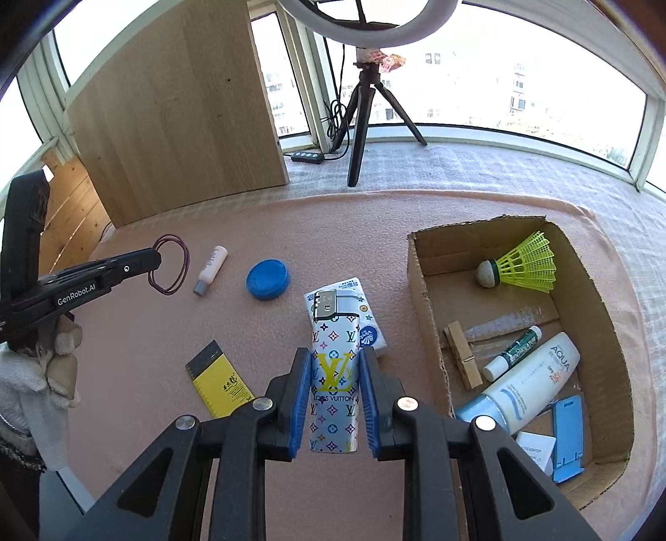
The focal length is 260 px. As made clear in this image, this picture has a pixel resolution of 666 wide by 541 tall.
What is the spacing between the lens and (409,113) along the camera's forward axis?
0.416 m

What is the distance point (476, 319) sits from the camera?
21.5cm

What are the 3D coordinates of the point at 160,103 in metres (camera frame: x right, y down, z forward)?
(-0.311, -0.332, 0.288)

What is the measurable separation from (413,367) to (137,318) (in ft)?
1.259

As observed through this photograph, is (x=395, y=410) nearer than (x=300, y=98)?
Yes

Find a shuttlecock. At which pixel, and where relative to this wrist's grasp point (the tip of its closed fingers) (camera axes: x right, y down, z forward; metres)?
(522, 266), offset (0.176, -0.058, 0.065)

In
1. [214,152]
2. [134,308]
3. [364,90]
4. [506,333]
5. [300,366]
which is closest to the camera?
[300,366]

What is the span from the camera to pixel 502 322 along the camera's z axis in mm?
206

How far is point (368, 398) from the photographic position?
0.085m

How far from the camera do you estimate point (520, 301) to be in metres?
0.212

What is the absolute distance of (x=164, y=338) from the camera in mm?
279

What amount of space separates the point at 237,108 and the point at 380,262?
0.325m

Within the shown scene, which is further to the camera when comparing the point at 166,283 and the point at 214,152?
the point at 214,152

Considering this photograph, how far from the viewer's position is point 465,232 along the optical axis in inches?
8.29

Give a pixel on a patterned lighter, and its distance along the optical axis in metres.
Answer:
[334,375], 0.112 metres

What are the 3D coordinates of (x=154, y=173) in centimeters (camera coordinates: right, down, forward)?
(-37.5, -24.1, 39.8)

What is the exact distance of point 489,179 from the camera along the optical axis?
337 millimetres

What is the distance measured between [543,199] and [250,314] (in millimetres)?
450

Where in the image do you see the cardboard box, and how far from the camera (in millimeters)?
(429,316), 169 millimeters

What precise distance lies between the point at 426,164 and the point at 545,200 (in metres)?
0.213
